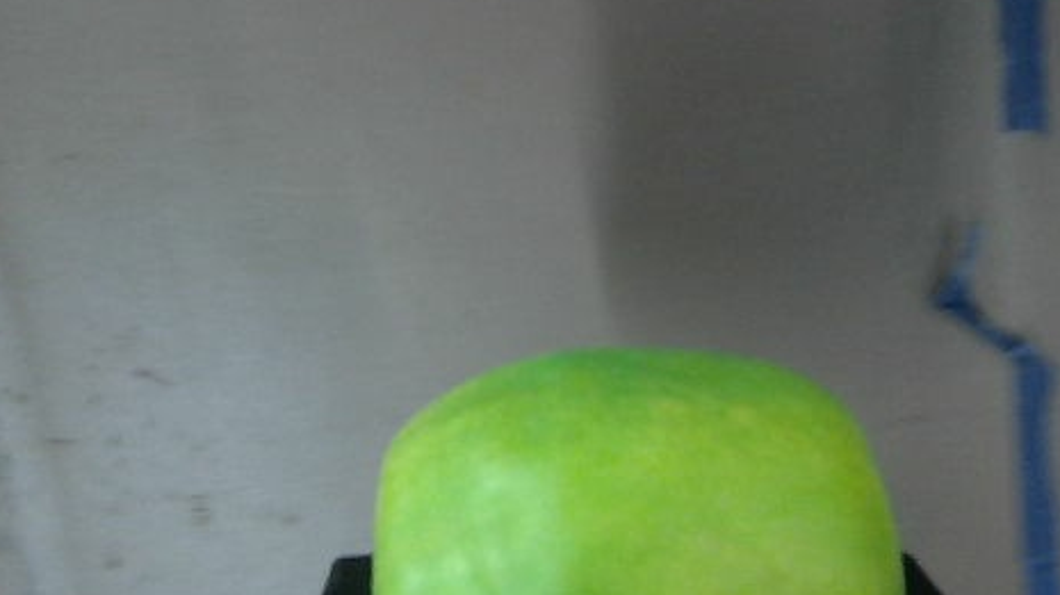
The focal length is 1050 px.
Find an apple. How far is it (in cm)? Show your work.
Pixel: (637, 561)
Opposite edges: (374, 558), (899, 558)
Size in the image = 899 − 374 = 525 px
Physical size ≈ 6.7 cm
Distance = focal length × physical size ÷ size in the image = 1050 × 6.7 ÷ 525 = 13.4 cm
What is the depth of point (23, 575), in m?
0.265
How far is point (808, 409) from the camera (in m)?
0.143
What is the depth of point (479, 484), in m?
0.131
